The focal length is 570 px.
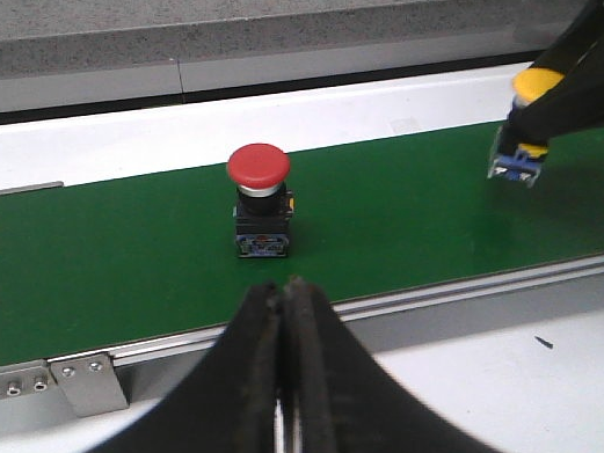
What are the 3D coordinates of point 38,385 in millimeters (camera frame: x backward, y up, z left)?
(-334, -92, 153)

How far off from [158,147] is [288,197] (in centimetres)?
25.0

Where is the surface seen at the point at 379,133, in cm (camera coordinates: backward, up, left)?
(-57.9, 9.5, -7.9)

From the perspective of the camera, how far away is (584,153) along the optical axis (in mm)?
453

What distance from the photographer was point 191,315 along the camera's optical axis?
35.1 centimetres

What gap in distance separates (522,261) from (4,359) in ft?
1.06

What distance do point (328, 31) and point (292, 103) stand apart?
8.4 cm

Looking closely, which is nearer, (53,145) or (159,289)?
(159,289)

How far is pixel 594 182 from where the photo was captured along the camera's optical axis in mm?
432

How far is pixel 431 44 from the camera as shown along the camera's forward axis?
0.63 m

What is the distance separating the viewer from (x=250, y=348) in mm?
90

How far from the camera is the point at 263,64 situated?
1.970ft

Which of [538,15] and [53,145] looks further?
[538,15]

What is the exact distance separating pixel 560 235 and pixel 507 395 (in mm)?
113

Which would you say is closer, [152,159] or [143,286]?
[143,286]

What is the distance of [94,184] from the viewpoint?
428 mm

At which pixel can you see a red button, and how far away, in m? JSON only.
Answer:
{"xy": [259, 199], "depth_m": 0.338}

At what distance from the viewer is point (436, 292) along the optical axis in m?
0.37
